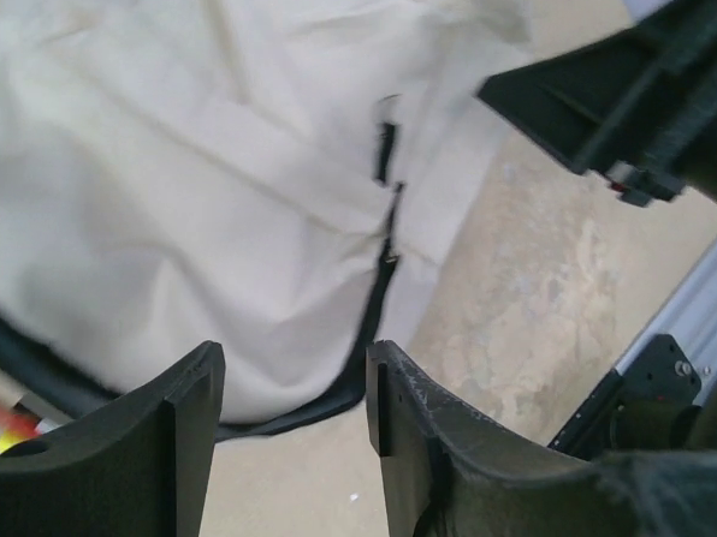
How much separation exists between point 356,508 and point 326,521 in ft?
0.080

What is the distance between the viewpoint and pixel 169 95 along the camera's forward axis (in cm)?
27.7

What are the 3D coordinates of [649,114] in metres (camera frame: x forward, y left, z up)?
(0.236, -0.129, 0.069)

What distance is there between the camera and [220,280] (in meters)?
0.306

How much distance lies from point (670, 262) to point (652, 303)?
51 mm

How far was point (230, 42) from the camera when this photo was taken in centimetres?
28.8

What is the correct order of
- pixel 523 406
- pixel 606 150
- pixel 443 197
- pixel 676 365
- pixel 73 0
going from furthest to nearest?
1. pixel 676 365
2. pixel 523 406
3. pixel 443 197
4. pixel 73 0
5. pixel 606 150

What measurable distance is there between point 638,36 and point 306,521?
1.139ft

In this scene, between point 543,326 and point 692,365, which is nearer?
point 543,326

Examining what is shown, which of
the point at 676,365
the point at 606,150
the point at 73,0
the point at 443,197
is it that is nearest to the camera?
the point at 606,150

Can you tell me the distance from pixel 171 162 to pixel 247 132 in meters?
0.047

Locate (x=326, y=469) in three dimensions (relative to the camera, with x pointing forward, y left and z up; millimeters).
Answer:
(371, 24, -144)

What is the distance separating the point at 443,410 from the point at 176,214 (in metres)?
0.240

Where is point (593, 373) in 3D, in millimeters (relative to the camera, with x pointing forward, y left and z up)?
(482, -213, -95)

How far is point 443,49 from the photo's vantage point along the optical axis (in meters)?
0.364

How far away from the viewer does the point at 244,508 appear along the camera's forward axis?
34.5 cm

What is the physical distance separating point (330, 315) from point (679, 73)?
22.6 centimetres

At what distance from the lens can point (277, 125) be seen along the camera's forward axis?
29.9 cm

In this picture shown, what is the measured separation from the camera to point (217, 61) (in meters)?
0.288

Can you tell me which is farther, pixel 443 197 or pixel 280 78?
pixel 443 197

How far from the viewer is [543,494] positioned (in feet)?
0.145

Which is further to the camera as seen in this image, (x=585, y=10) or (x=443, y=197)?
(x=585, y=10)

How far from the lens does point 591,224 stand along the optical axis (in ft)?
1.639
